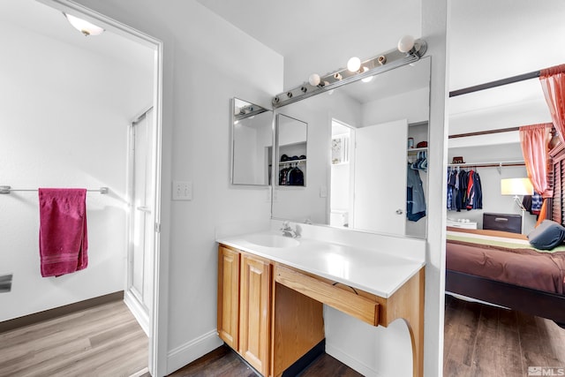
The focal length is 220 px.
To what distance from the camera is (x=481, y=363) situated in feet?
5.17

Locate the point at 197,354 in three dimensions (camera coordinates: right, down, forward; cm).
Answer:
(-60, 117, 154)

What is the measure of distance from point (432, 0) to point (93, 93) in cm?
282

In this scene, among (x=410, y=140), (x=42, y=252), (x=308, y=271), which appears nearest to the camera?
(x=308, y=271)

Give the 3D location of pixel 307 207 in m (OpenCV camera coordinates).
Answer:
(0.22, 0.16, 1.87)

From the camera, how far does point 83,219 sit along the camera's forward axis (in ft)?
6.64

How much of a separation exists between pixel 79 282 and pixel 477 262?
12.5ft

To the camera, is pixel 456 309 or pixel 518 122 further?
pixel 518 122

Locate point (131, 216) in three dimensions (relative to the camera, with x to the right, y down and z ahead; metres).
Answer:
(-1.57, 0.29, 2.27)

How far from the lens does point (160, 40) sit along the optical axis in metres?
1.35

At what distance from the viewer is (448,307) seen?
240 centimetres

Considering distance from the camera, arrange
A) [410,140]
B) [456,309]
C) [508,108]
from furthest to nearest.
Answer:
[508,108] → [456,309] → [410,140]

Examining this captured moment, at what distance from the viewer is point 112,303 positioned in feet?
7.38

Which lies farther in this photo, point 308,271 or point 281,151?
point 281,151

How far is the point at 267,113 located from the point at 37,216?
2.18m

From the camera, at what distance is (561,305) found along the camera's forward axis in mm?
1709

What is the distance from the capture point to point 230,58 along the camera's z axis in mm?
1758

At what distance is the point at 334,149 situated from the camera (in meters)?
1.71

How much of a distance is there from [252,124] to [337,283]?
4.73 ft

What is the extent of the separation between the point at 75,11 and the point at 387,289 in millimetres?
1923

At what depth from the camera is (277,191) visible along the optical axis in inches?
80.5

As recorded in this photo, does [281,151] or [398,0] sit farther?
[281,151]

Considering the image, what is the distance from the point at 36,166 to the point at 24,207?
36cm
